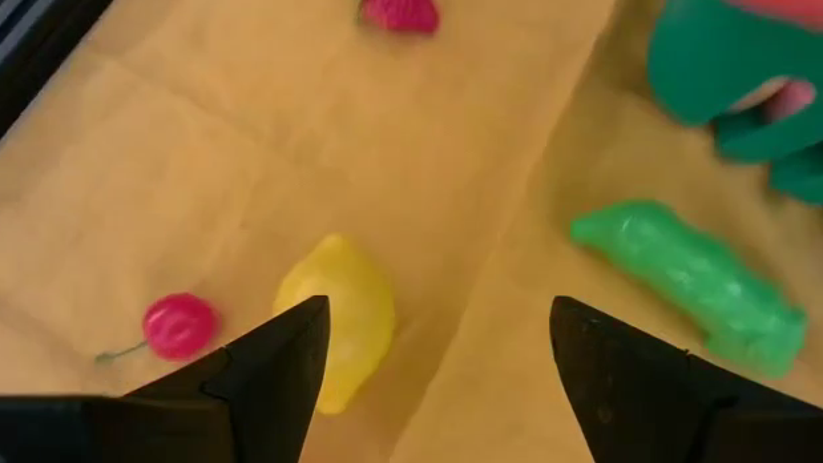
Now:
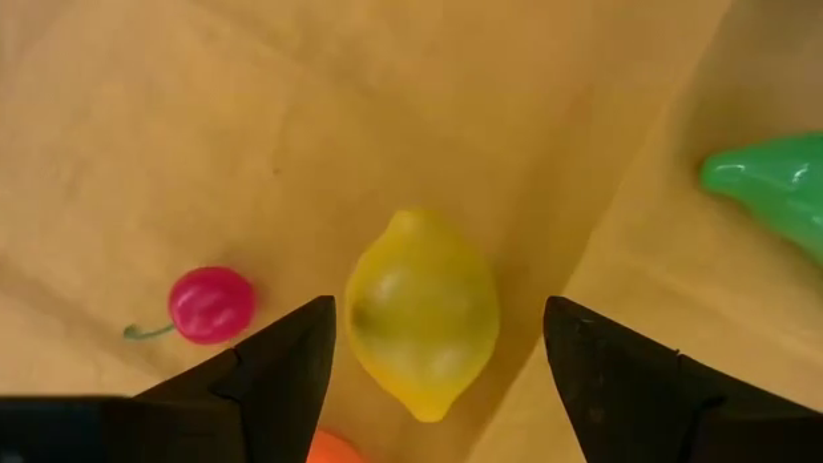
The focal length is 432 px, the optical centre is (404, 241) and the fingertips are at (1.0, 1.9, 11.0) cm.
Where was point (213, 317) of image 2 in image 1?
[179, 331]
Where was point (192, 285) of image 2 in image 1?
[165, 305]
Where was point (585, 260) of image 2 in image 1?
[477, 287]
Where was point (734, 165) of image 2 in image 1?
[588, 222]
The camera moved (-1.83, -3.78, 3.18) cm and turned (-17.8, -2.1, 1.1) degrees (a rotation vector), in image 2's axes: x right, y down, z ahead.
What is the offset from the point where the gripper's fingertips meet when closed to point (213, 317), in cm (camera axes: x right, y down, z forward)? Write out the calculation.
Same point in image 1: (179, 331)
Lens distortion: small
Without the rotation = (179, 331) rotated by (17.8, 2.1, -1.1) degrees = (203, 199)
Shift in y = 199 - 317 = -118 px
Pixels from centre = 199 - 241 = -42 px
Depth = (focal length · move down - pixels from centre · move ahead) / shift = (432 · (-3.78) - (-42) · 3.18) / (-118) = (-1632.96 - (-133.56)) / (-118) = -1499.4 / (-118) = 12.7 cm
Right of the camera = (x - centre x) · depth / focal length = (213 - 404) · 12.7 / 432 = -5.6 cm
Down from the camera = (y - centre y) · depth / focal length = (317 - 241) · 12.7 / 432 = 2.2 cm
Offset = (right, down, depth) - fingertips = (-5.6, 2.2, 12.7) - (1.0, 1.9, 11.0) = (-6.6, 0.3, 1.7) cm
Is that point where the fingertips would close? no
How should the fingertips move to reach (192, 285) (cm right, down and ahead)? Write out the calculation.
Same point in image 1: (165, 305)
Lens distortion: small
Without the rotation = (165, 305) rotated by (17.8, 2.1, -1.1) degrees = (185, 174)
Shift in y = 174 - 285 = -111 px
Pixels from centre = 174 - 241 = -67 px
Depth = (focal length · move down - pixels from centre · move ahead) / shift = (432 · (-3.78) - (-67) · 3.18) / (-111) = (-1632.96 - (-213.06)) / (-111) = -1419.9 / (-111) = 12.8 cm
Right of the camera = (x - centre x) · depth / focal length = (192 - 404) · 12.8 / 432 = -6.3 cm
Down from the camera = (y - centre y) · depth / focal length = (285 - 241) · 12.8 / 432 = 1.3 cm
Offset = (right, down, depth) - fingertips = (-6.3, 1.3, 12.8) - (1.0, 1.9, 11.0) = (-7.3, -0.6, 1.8) cm
Is that point where the fingertips would close? no
